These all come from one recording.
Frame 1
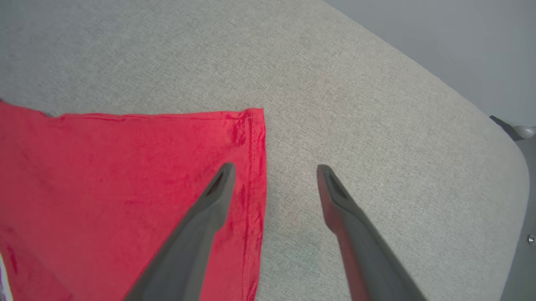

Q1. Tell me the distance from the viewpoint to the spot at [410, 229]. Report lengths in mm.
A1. approx. 227mm

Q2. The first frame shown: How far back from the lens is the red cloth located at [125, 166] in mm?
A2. approx. 193mm

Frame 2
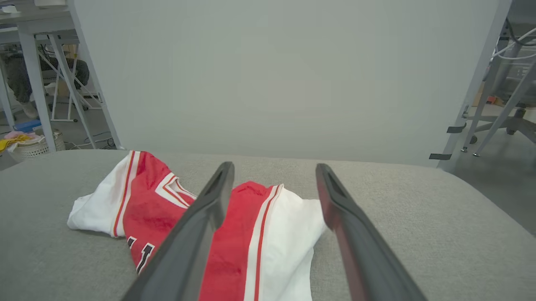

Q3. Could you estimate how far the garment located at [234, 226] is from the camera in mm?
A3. approx. 240mm

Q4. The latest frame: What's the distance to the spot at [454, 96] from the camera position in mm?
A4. approx. 554mm

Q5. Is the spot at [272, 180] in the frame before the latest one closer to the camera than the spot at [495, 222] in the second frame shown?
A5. yes

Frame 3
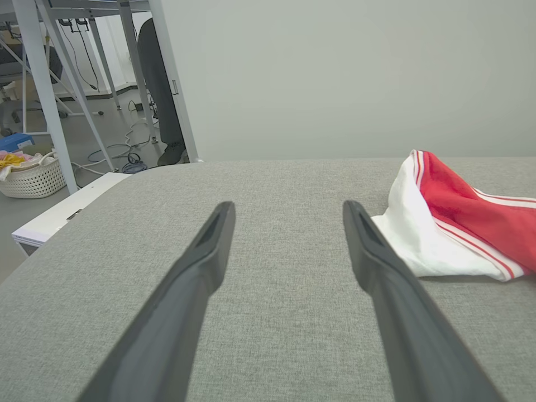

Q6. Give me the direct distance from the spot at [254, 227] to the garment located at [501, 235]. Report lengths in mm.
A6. approx. 231mm

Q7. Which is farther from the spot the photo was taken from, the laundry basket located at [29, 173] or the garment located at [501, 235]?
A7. the laundry basket

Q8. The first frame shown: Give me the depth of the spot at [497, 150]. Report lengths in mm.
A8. approx. 268mm

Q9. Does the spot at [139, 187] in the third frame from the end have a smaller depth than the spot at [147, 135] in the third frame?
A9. yes

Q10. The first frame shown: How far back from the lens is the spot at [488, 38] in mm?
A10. approx. 338mm

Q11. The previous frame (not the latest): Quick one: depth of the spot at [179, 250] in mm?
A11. approx. 61mm

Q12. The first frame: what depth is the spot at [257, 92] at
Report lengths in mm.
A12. approx. 221mm

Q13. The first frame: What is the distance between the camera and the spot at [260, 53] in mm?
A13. approx. 229mm

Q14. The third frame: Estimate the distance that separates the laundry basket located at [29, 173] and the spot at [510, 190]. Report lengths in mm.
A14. approx. 1471mm

